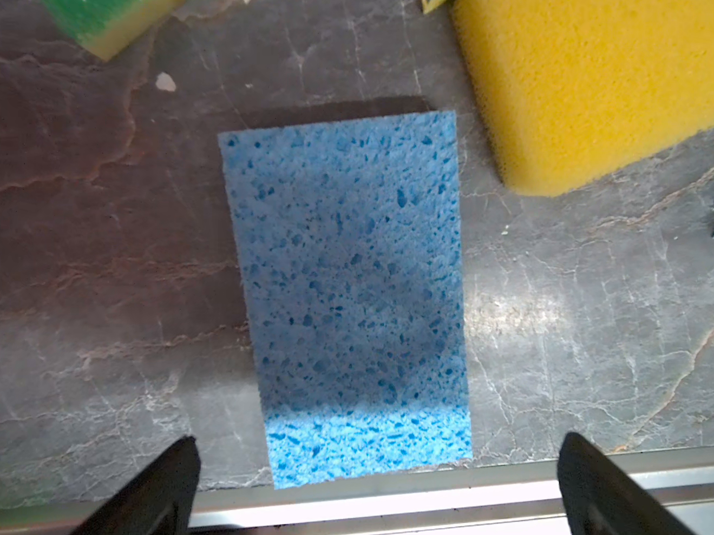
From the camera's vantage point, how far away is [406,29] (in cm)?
12.3

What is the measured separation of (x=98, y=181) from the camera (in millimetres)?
133

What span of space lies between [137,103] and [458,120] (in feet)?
0.368

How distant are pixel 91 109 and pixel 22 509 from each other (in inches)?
5.94

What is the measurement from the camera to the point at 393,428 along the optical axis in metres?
0.139

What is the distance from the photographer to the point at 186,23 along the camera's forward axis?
0.122 metres

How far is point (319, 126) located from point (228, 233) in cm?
5.2

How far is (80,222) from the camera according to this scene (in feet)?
0.445

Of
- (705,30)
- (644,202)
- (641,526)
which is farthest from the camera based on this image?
(644,202)

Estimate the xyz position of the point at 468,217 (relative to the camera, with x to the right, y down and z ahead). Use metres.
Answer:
(0.043, -0.018, 0.139)

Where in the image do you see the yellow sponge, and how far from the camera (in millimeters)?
(650, 54), 102 millimeters

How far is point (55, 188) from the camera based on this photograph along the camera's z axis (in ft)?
0.435

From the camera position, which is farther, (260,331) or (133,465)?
(133,465)

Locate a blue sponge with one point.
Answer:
(351,291)

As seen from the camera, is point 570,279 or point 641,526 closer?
point 641,526

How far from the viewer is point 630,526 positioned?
69mm

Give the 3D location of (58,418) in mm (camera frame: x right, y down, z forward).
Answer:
(-115, 54, 152)

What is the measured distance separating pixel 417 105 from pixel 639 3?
2.78 inches

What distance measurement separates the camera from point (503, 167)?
12.9 cm

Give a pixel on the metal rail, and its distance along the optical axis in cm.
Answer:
(425, 521), 16.7 cm
